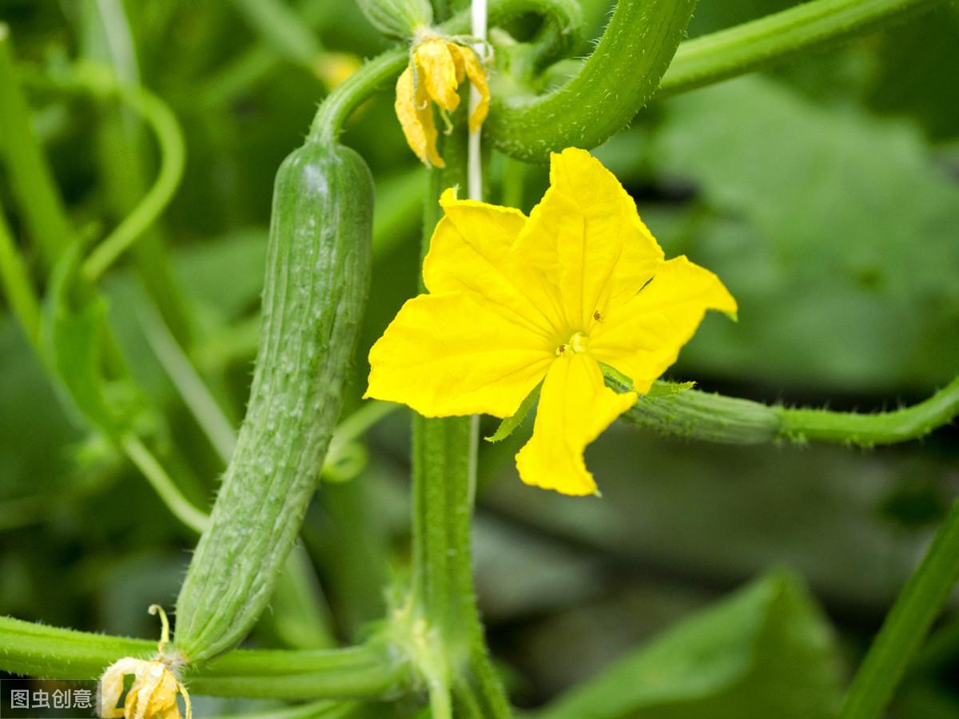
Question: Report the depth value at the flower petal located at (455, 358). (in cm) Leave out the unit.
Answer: 26.5

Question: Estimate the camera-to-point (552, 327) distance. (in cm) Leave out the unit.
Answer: 27.1

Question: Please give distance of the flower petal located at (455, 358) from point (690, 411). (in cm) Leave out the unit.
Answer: 4.9

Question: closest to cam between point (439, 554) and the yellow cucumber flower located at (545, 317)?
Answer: yellow cucumber flower located at (545, 317)

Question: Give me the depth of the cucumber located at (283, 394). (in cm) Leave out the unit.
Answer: 28.6

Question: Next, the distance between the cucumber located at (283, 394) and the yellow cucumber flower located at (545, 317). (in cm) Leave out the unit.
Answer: 5.0

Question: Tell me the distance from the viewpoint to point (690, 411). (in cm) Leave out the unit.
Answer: 28.9

